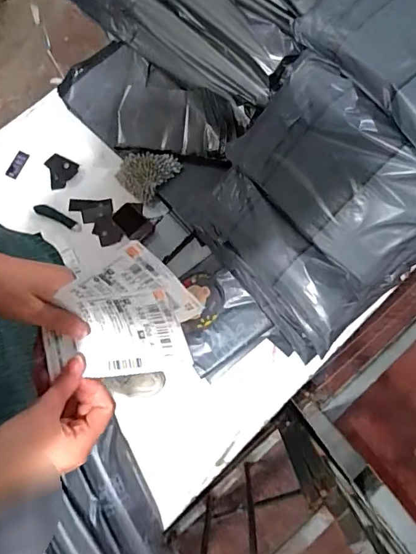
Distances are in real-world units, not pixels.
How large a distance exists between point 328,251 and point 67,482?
0.87m

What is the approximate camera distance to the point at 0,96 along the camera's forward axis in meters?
2.12

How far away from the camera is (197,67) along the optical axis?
122.2 centimetres

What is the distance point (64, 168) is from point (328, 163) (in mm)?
844

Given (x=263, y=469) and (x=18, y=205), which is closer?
(x=18, y=205)

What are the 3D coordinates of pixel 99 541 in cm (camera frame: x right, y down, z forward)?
(-25.1, 62.1, 121.6)

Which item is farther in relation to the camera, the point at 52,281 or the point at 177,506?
the point at 177,506

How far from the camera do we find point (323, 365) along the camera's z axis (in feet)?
4.28

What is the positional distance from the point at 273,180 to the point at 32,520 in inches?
39.06

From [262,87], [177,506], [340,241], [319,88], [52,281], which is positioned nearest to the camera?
[52,281]

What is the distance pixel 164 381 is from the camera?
1267 millimetres

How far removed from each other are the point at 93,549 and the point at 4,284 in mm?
1044

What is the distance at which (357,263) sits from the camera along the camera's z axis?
899 mm

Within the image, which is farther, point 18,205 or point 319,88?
point 18,205

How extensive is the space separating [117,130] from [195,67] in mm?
299

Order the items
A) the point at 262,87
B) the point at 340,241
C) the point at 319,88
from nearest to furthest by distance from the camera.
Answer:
the point at 319,88
the point at 340,241
the point at 262,87

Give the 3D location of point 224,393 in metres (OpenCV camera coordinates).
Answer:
(0.052, 0.311, 1.287)

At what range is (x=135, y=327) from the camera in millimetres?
391

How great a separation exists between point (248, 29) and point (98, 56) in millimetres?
520

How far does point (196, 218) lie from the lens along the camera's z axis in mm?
1239

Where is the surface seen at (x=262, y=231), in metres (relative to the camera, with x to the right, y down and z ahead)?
(0.125, -0.107, 0.986)

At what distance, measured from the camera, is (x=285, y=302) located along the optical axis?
3.382 ft

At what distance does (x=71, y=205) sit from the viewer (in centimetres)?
135.4
